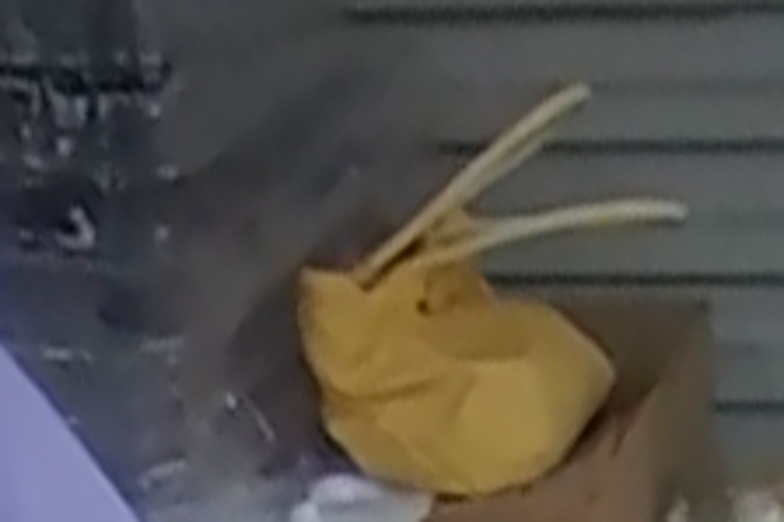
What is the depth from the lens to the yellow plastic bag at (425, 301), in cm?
87.8
